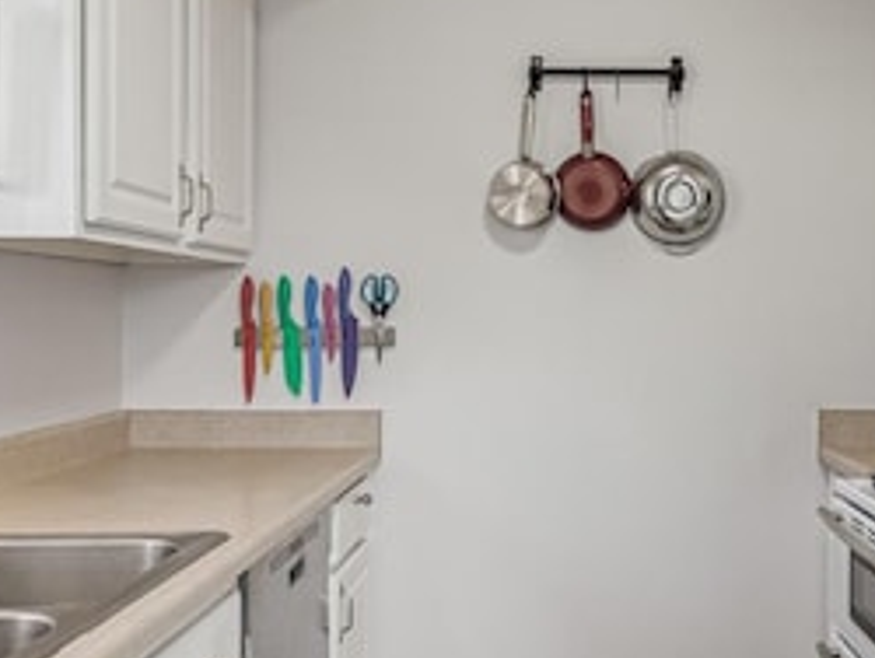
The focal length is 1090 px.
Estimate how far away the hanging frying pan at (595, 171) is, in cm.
277.9
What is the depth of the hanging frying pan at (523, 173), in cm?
277.7
